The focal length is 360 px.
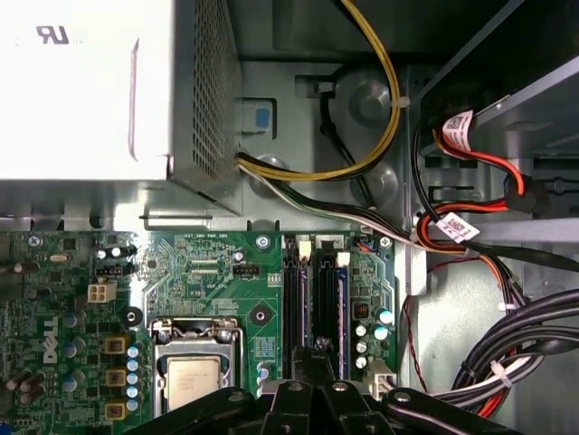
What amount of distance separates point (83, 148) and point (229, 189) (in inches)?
3.70

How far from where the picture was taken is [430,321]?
230mm

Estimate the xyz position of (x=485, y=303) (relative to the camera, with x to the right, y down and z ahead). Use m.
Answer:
(0.128, 0.053, 0.233)

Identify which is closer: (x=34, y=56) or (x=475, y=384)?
(x=34, y=56)

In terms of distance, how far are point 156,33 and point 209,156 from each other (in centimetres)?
4.6

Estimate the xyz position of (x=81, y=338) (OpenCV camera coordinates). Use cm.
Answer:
(-12.1, 6.8, 20.6)

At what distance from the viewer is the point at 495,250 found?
0.497 feet

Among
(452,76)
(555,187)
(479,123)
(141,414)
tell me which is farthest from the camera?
(555,187)

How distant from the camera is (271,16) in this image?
176mm

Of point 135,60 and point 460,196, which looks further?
point 460,196

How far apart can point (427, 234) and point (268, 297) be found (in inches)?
3.81

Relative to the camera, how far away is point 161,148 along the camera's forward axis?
0.233 ft

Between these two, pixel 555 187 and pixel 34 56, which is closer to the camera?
pixel 34 56

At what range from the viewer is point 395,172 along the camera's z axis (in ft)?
0.745

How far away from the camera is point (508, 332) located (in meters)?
0.163

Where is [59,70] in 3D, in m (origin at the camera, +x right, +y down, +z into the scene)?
(-0.046, -0.030, 0.071)

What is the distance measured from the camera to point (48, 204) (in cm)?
13.1

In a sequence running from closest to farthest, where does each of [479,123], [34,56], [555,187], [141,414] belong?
1. [34,56]
2. [479,123]
3. [141,414]
4. [555,187]

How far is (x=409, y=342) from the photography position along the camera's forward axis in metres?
0.217

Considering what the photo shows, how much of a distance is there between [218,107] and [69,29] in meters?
0.064

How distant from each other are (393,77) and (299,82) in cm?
7.8

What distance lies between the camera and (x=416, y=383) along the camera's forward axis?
223mm

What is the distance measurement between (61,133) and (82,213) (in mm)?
130
